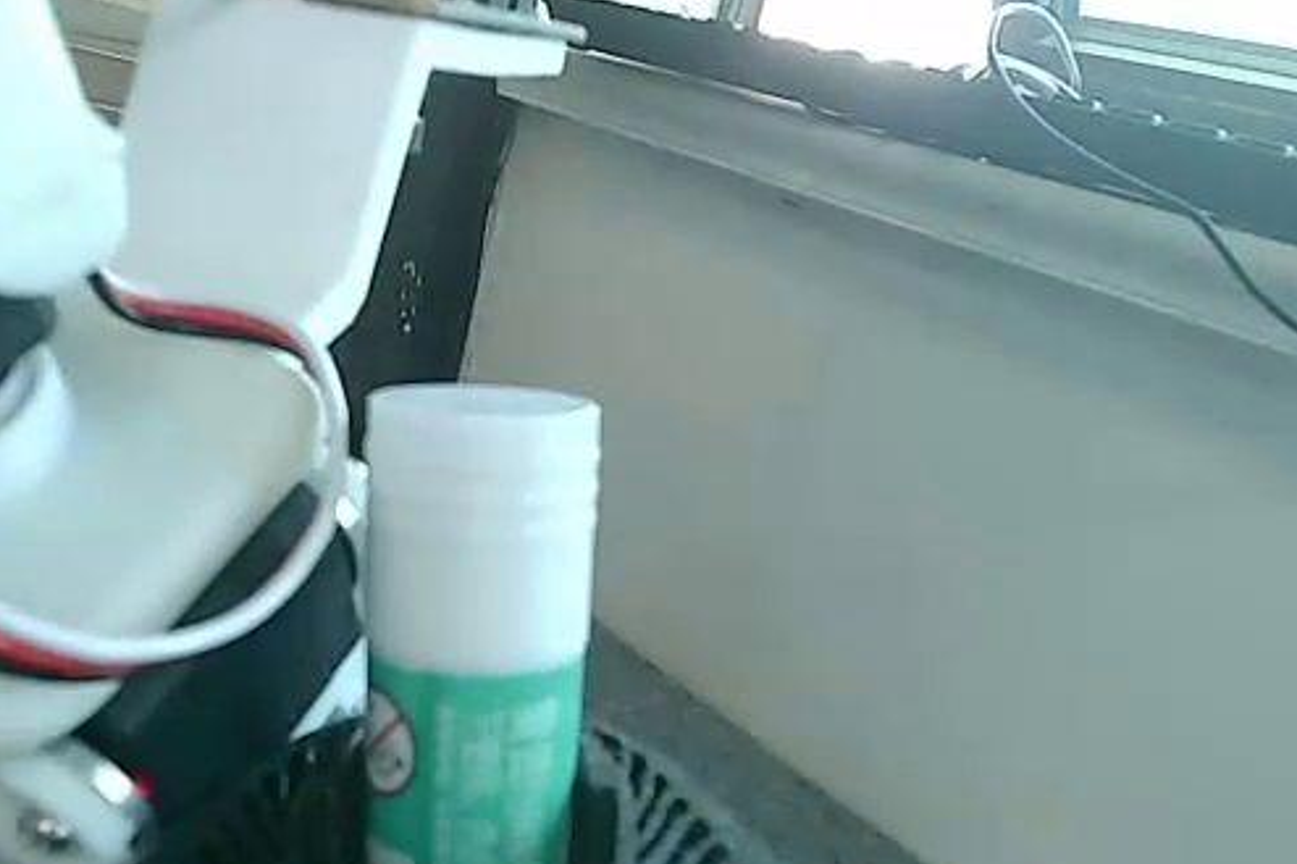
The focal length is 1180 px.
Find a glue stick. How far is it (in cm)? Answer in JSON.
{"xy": [484, 471], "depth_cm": 10.2}
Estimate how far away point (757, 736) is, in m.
0.512
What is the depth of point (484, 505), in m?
0.103
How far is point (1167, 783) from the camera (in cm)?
41.6
